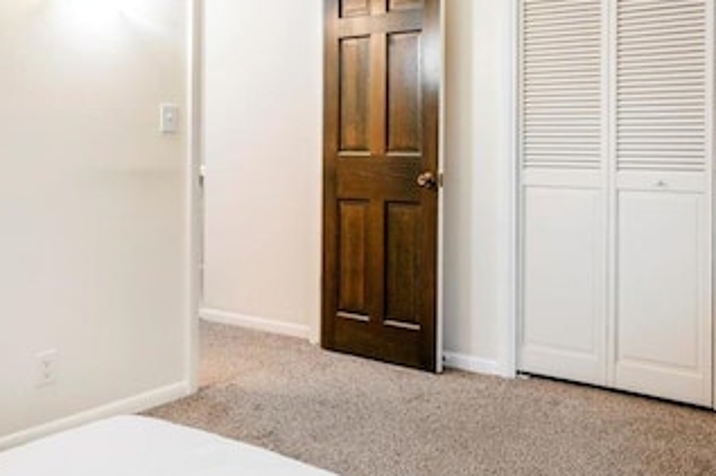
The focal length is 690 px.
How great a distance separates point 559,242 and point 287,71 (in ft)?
6.52

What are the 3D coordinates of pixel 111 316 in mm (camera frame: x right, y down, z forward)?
(-950, 306, 3049)

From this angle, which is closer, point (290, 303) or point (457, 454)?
point (457, 454)

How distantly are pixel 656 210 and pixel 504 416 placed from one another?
110cm

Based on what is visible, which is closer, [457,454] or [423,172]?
[457,454]

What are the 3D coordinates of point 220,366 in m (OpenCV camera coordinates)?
(-0.66, 0.64, 3.76)

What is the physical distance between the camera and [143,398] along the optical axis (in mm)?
3163

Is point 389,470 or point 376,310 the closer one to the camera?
point 389,470

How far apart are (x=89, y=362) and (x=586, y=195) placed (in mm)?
2180

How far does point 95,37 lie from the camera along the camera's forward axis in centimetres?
290

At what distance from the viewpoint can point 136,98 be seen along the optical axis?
304 cm

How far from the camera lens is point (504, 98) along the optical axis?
3.24 meters

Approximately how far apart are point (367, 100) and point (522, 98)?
0.84m

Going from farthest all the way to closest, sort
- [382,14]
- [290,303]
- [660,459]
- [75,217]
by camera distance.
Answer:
[290,303] → [382,14] → [75,217] → [660,459]

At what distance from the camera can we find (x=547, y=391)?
3111 millimetres

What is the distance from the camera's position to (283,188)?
432 cm

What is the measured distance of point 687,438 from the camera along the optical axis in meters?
2.47

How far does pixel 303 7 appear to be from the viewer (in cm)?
411

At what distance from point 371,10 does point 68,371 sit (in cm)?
213

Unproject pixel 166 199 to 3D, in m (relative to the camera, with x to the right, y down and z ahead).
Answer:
(-0.79, -0.17, 3.17)

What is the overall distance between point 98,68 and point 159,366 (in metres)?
1.26

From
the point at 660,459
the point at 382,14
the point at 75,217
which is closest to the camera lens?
the point at 660,459

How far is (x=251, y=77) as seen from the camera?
14.6 feet
